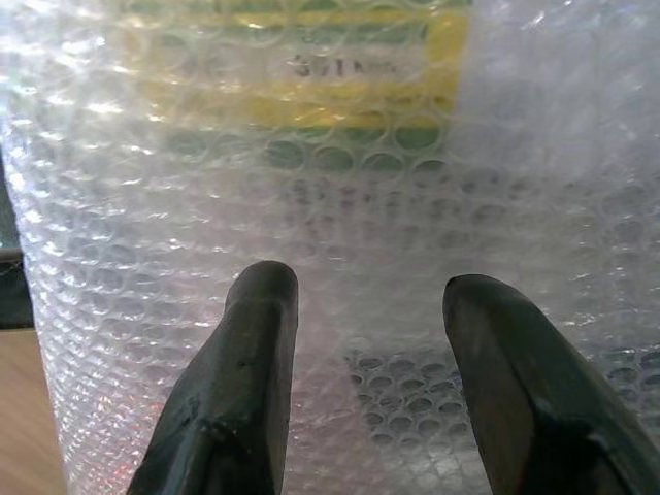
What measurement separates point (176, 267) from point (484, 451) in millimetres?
88

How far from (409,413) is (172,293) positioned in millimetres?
87

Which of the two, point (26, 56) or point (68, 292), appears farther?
point (68, 292)

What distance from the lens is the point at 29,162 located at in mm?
103

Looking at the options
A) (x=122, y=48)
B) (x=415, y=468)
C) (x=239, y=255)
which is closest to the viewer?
(x=122, y=48)

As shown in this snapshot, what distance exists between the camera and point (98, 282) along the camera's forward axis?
0.399 feet

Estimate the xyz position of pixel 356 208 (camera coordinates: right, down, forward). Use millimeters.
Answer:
(6, -10, 104)

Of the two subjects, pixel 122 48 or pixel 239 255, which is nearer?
pixel 122 48

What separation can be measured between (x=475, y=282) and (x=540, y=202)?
0.087 ft

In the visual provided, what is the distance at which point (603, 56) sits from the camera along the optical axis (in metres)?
0.082

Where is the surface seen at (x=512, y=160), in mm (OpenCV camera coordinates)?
(40, -20, 94)

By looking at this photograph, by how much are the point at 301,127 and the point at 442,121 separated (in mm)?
31

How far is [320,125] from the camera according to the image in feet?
0.308

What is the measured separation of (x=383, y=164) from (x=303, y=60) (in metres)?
0.029

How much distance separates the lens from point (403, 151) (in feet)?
0.313

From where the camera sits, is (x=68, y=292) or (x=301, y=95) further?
(x=68, y=292)

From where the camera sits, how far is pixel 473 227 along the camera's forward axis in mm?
105

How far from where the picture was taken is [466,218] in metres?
0.104

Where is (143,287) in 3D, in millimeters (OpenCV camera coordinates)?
(-54, 11, 121)

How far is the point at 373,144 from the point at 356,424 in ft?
0.327

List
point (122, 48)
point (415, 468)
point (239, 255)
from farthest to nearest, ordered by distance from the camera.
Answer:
point (415, 468) > point (239, 255) > point (122, 48)

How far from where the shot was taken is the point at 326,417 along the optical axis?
14.6cm

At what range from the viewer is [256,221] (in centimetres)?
10.9
